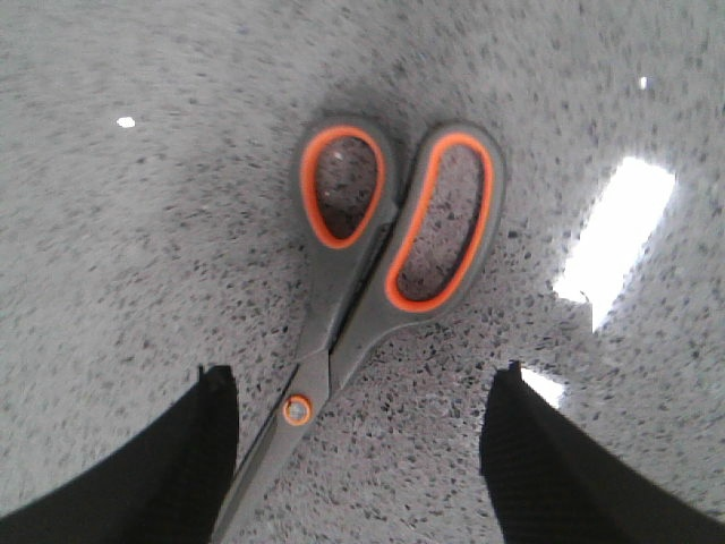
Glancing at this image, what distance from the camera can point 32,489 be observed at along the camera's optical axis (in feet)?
0.800

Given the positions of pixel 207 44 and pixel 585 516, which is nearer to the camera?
pixel 585 516

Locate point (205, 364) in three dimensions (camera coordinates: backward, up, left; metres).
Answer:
(-0.225, -0.046, 0.063)

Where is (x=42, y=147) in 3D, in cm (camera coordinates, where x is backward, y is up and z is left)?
(-23.2, 4.2, 13.2)

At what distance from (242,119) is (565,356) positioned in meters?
0.148

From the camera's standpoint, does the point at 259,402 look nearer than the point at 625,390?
No

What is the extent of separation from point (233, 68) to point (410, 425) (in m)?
0.151

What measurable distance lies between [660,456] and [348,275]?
0.124 m

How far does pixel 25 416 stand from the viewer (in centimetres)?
24.2

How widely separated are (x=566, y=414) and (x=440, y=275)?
2.59 inches

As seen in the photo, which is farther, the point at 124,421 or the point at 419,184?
the point at 124,421

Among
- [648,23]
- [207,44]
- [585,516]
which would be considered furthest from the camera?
[207,44]

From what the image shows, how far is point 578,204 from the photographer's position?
19.5 cm

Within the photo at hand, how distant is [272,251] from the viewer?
0.712 ft

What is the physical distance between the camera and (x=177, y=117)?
0.220 meters

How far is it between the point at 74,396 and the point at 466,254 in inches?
6.84

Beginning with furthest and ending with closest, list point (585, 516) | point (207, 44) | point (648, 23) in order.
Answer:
point (207, 44), point (648, 23), point (585, 516)

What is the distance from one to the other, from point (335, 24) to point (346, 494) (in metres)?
0.178

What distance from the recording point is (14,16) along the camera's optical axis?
0.232m

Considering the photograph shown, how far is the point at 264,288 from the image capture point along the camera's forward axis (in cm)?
21.8

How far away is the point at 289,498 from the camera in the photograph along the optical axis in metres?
0.222

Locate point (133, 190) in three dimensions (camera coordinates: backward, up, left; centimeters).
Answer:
(-22.6, 2.4, 9.3)

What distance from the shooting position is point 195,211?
0.221m
